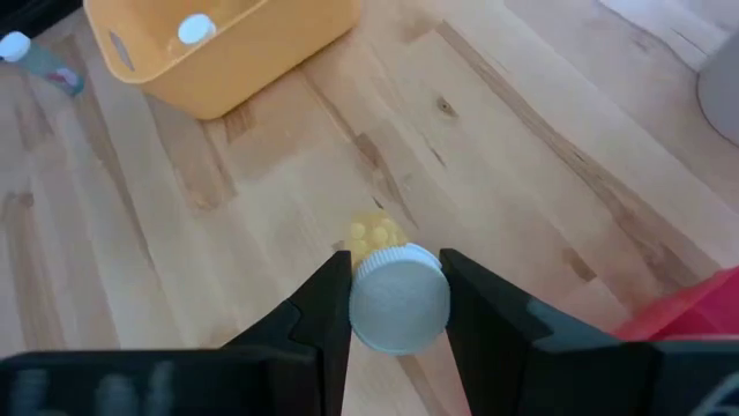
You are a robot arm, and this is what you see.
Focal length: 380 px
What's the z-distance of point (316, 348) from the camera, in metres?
0.058 meters
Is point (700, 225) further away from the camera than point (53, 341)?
no
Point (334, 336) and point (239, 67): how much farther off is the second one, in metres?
0.213 meters
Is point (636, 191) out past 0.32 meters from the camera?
no
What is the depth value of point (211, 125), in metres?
0.326 meters
